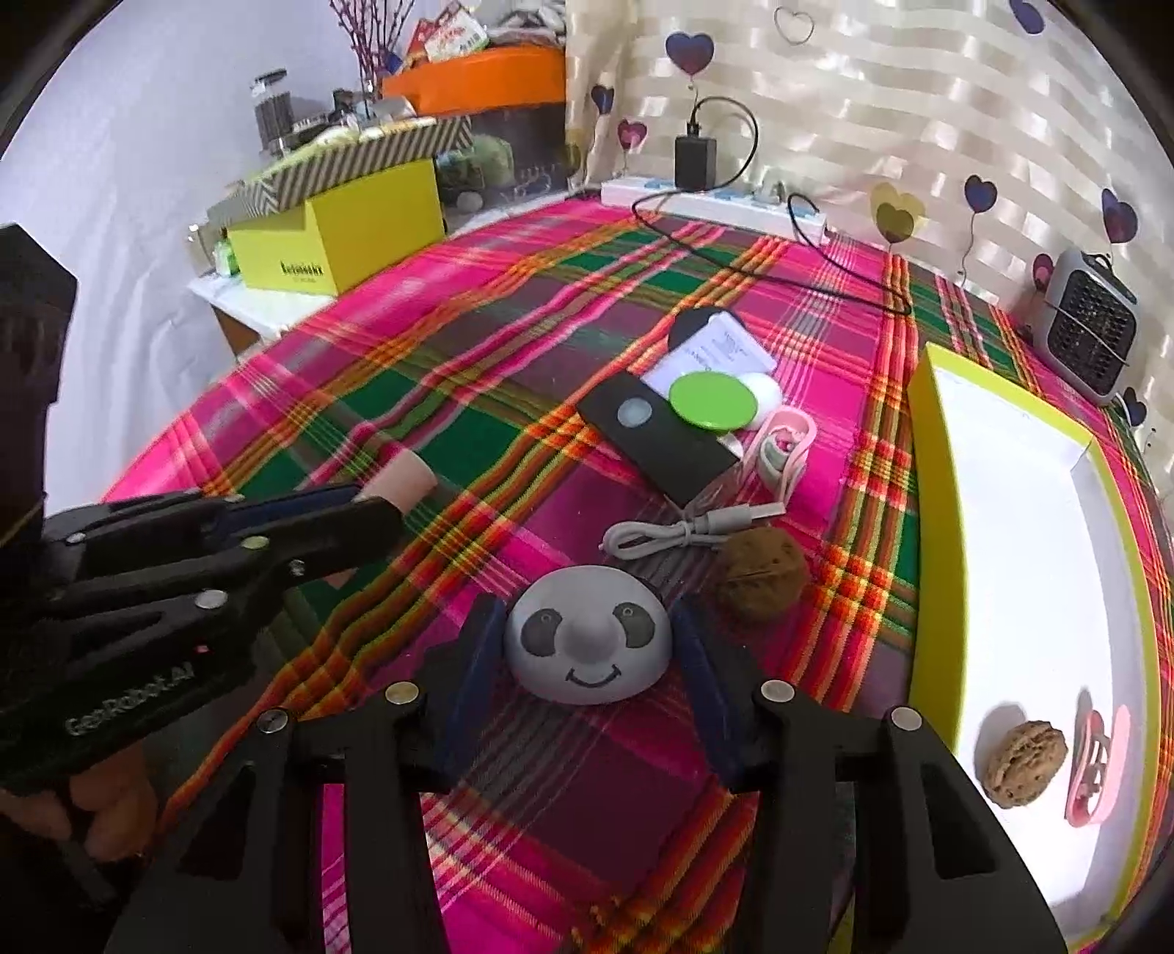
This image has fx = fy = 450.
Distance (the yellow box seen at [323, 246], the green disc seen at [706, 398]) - 0.340 meters.
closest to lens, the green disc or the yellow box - The green disc.
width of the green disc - 0.033 meters.
